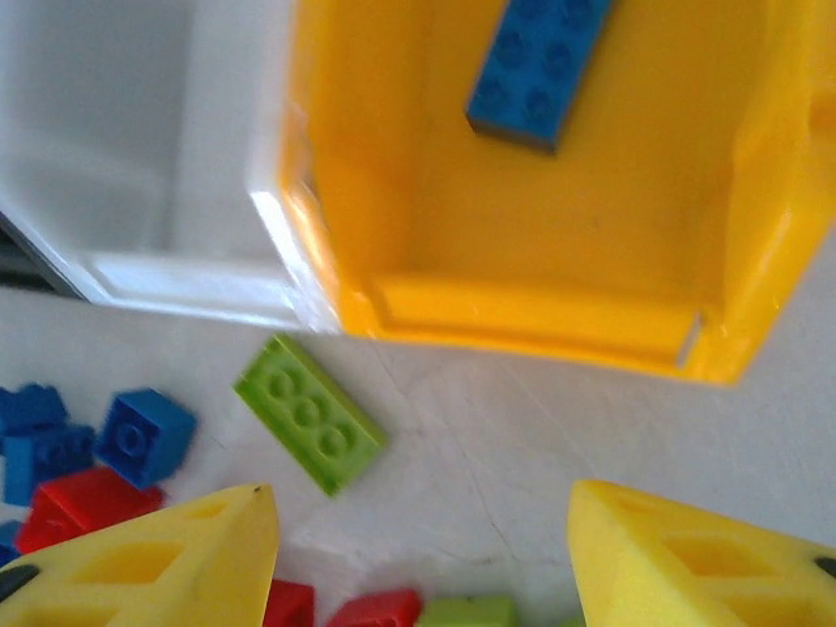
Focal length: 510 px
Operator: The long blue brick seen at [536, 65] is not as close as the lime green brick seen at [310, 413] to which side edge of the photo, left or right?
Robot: left
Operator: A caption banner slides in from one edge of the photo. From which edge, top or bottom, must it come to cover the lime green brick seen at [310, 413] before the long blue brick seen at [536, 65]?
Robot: bottom
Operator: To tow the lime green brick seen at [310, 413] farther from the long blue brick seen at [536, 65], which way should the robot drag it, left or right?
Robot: left
